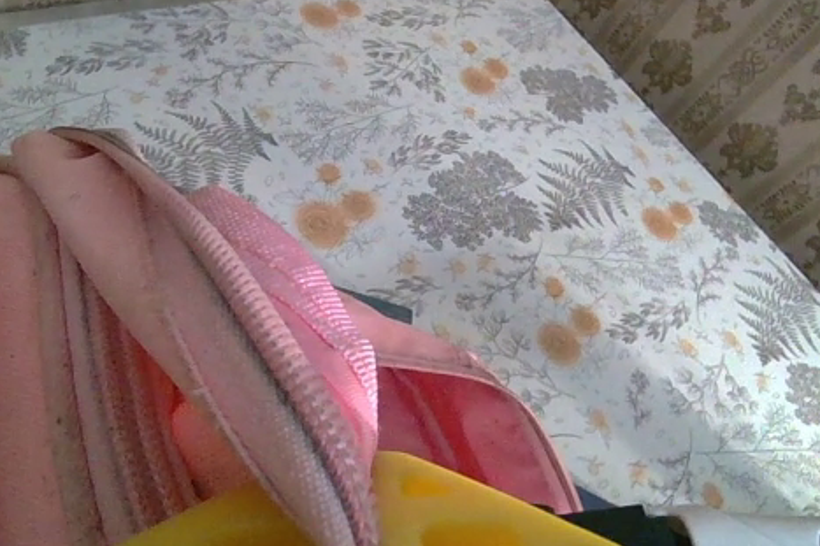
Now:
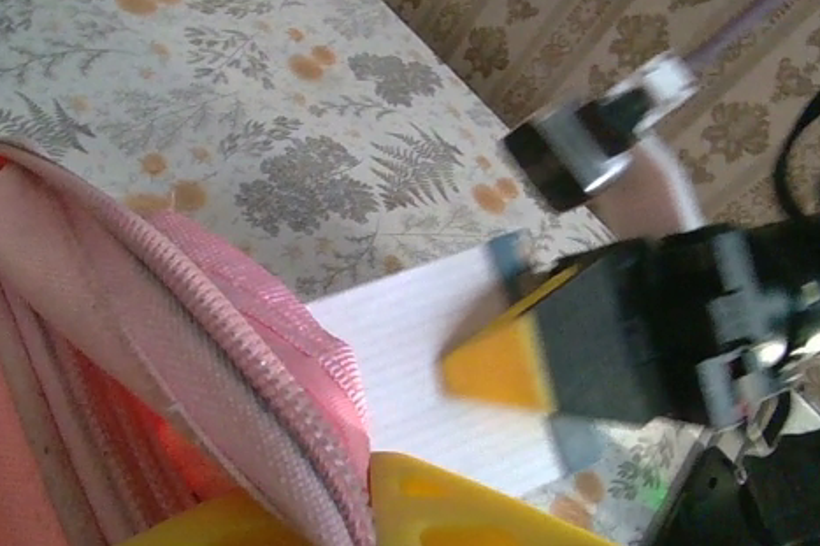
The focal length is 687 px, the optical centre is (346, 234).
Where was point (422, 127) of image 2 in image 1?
[593, 145]
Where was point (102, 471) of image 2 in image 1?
moved
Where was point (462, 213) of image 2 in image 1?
[630, 237]
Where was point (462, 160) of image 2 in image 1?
[633, 181]
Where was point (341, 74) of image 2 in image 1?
[512, 88]
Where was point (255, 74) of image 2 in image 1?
[427, 87]
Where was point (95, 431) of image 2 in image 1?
moved
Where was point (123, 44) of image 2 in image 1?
[306, 56]
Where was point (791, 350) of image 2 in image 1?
out of view
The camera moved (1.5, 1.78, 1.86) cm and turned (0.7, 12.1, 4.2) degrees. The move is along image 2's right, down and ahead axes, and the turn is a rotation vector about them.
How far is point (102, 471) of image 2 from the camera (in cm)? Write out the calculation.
Same point in image 1: it moved, so can't triangulate
Estimated depth ≈ 9.7 cm
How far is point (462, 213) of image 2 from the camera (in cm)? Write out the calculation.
Same point in image 1: (630, 237)
Lens distortion: small
With the camera's turn undone = (630, 237) rotated by (-0.7, -12.1, -4.2) degrees = (471, 231)
Disparity in y = 231 − 213 = 18 px
Pixels from centre = 231 − 234 = -3 px
Depth = (focal length × move down − pixels from centre × move ahead) ÷ disparity = (687 × 1.78 − (-3) × 1.86) ÷ 18 = (1222.86 − (-5.58)) ÷ 18 = 1228.44 ÷ 18 = 68.2 cm
